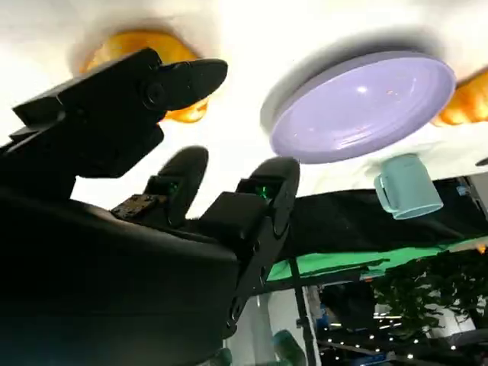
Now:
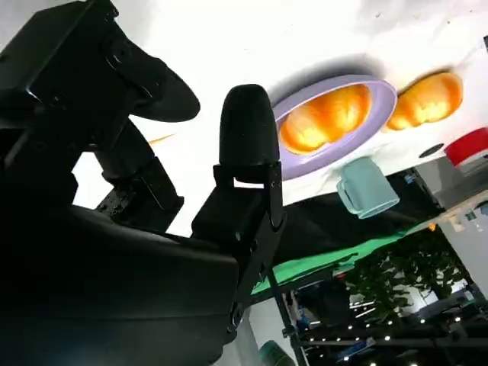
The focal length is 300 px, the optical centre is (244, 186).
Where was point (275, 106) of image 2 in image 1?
[313, 77]
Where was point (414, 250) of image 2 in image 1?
[456, 271]
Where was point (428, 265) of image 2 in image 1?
[470, 290]
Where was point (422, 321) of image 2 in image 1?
[453, 347]
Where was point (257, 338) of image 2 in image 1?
[272, 325]
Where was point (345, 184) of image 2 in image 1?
[384, 179]
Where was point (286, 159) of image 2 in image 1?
[321, 140]
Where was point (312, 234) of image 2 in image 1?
[343, 230]
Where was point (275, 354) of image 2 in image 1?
[288, 345]
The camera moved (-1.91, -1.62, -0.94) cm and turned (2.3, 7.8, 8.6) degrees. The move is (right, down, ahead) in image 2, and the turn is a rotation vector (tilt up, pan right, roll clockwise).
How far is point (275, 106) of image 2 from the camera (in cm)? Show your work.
Same point in image 1: (313, 77)
Lens distortion: small
Without the rotation = (313, 77) rotated by (-2.3, -7.8, -8.6) degrees = (255, 86)
Disparity in x = 255 - 275 = -20 px
Pixels from centre = 255 - 244 = 11 px
Depth = (focal length * move right - pixels from centre * move ahead) / disparity = (300 * (-1.91) - 11 * (-0.94)) / (-20) = (-573 - (-10.34)) / (-20) = -562.66 / (-20) = 28.1 cm
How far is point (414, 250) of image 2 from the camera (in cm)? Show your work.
Same point in image 1: (456, 271)
Lens distortion: small
Without the rotation = (456, 271) rotated by (-2.3, -7.8, -8.6) degrees = (412, 249)
Disparity in x = 412 - 414 = -2 px, too small to triangulate
Depth: about 323.0 cm
